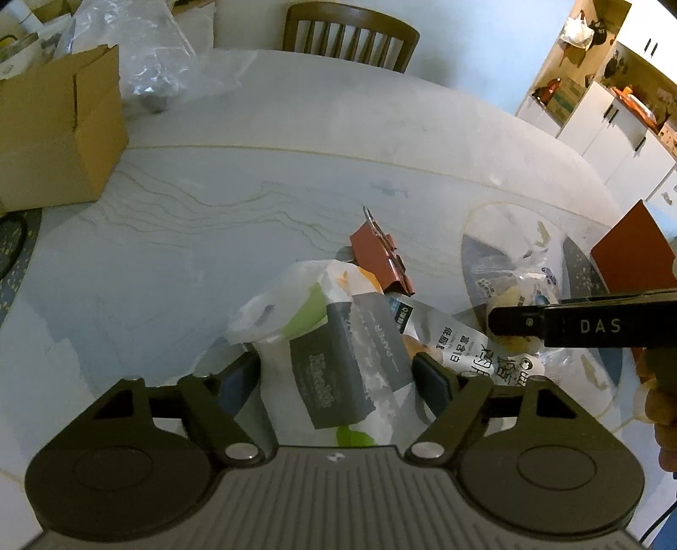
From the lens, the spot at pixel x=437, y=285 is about 22.6 centimetres away.
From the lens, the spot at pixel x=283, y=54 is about 41.2 centimetres away.
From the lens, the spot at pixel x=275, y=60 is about 39.2 centimetres away.
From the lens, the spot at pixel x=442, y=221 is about 26.7 centimetres away.
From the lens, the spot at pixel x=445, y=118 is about 39.8 centimetres away.
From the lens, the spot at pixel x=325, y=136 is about 29.8 centimetres away.
